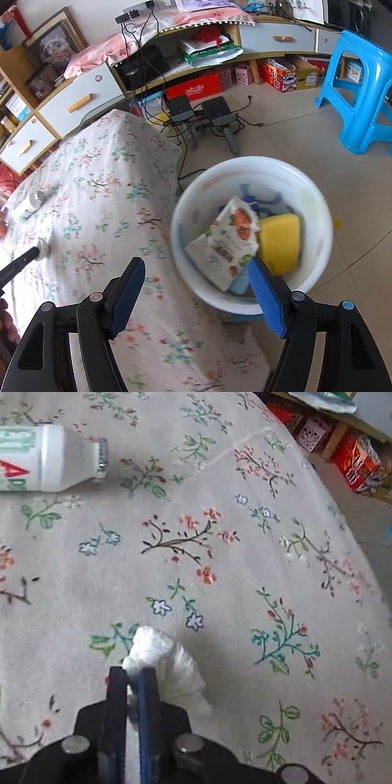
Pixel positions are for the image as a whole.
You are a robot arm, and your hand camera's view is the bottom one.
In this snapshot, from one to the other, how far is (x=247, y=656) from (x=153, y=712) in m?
0.083

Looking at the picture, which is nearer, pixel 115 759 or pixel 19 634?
pixel 115 759

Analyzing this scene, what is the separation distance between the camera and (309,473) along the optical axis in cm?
28.4

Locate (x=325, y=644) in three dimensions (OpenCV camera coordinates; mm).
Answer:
(79, 33, 192)

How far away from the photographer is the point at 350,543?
0.838 ft

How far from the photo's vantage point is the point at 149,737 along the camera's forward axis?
82 mm

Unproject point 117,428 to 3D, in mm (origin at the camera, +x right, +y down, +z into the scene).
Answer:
(-52, -115, 218)

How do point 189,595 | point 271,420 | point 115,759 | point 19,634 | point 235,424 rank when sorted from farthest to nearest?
point 271,420, point 235,424, point 189,595, point 19,634, point 115,759

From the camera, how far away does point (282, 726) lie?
156mm

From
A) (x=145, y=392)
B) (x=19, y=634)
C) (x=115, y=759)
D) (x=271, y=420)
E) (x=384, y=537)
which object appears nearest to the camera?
(x=115, y=759)

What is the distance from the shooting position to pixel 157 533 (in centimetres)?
18.3

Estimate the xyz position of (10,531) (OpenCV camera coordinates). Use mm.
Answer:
(-92, -29, 149)

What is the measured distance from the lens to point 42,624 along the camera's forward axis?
0.135 m

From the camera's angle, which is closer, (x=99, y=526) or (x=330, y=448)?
(x=99, y=526)

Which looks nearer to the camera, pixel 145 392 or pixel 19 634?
pixel 19 634

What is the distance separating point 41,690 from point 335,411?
92.7 cm

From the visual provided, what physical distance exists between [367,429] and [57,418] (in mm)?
1008

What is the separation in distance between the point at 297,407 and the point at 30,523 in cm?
101.1

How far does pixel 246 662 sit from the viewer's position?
0.165 m

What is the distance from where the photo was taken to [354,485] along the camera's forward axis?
100.5cm

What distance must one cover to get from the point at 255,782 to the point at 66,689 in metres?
0.089

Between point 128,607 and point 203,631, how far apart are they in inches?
1.51

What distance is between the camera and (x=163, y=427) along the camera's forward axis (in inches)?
9.32
